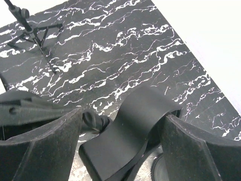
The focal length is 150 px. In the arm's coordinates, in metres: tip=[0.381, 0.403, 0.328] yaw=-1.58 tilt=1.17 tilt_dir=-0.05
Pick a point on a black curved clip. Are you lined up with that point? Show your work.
Black curved clip: pixel (128, 128)
Spot straight below the gripper: (119, 111)
Offset right in the picture ≈ 0.009 m
Offset up in the picture ≈ -0.018 m
Picture right, in the arm's axes = (cos(yaw), sin(yaw)) = (cos(-1.58), sin(-1.58)) = (-0.009, -1.000)
Picture up, in the arm's axes = (-sin(yaw), cos(yaw)) = (1.000, -0.009)
Move = offset right · picture right + offset up · picture up = 0.009 · (-0.009, -1.000) + (-0.018) · (1.000, -0.009) = (-0.018, -0.009) m
Target = tip + move = (0.381, 0.403) + (-0.018, -0.009) = (0.363, 0.394) m
Length of the move = √((-0.018)² + (-0.009)²) = 0.02012 m
Lined up (within 0.02 m)? 0.02012 ≥ 0.02, so no
